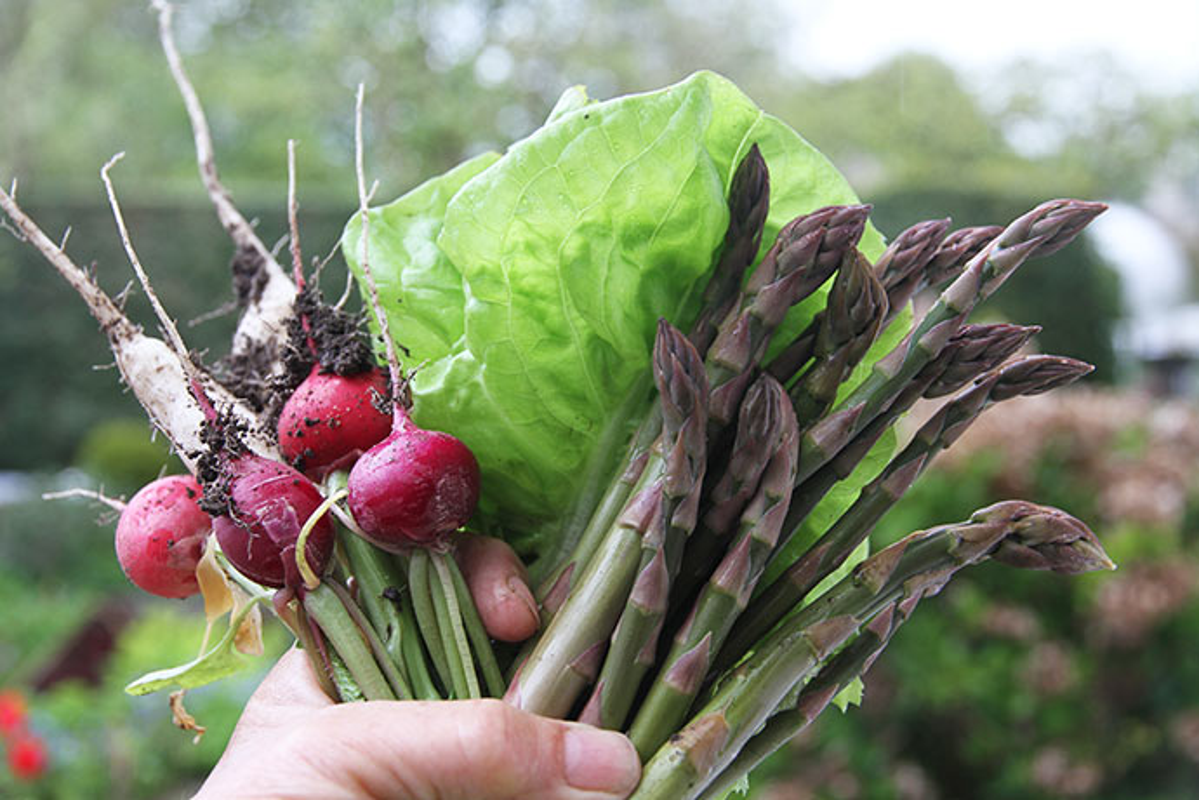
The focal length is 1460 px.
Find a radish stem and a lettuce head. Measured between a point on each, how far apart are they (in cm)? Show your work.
Radish stem: pixel (476, 633), depth ≈ 33.7 cm
Lettuce head: pixel (574, 280), depth ≈ 33.9 cm
Difference across the image ≈ 8.4 cm
Depth difference = 33.9 − 33.7 = 0.2 cm
Distance = √(difference across the image² + depth difference²) = √(8.4² + 0.2²) = 8.4 cm
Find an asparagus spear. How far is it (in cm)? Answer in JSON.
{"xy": [649, 430], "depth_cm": 34.4}
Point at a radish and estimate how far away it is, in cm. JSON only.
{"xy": [409, 456], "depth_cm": 32.4}
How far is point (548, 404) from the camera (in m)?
0.351
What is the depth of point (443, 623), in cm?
33.3
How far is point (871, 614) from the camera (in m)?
0.334
